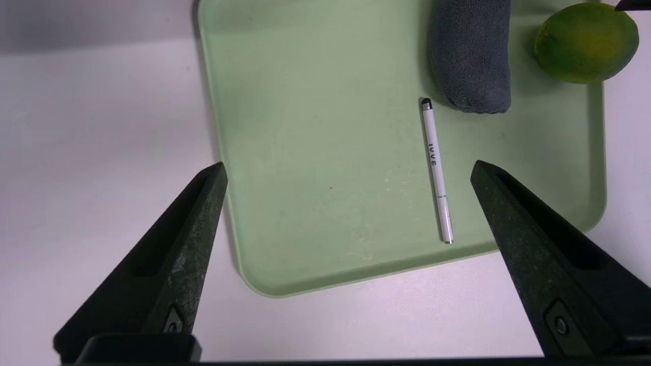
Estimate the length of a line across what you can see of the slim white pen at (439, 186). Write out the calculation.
Actual size ~ 13.9 cm
Opposite edges: (425, 98), (448, 243)
Size in the image = sqrt((448 - 425)**2 + (243 - 98)**2) = 147 px
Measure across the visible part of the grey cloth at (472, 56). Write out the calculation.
Actual size ~ 6.2 cm
Opposite edges: (430, 56), (507, 56)
Size in the image = 507 - 430 = 77 px
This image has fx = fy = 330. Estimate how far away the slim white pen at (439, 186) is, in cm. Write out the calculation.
Distance from the camera = focal length * actual size / size in the image = 330 * 13.9 / 147 = 31.2 cm
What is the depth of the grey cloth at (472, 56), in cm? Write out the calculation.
Distance from the camera = focal length * actual size / size in the image = 330 * 6.2 / 77 = 26.6 cm
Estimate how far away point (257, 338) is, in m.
0.297
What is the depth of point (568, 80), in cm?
30.5
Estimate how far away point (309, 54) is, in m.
0.284
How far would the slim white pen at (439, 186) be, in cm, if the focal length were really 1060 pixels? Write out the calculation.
Distance from the camera = focal length * actual size / size in the image = 1060 * 13.9 / 147 = 100.2 cm
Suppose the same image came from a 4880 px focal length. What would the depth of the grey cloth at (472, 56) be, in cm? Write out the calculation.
Distance from the camera = focal length * actual size / size in the image = 4880 * 6.2 / 77 = 392.9 cm
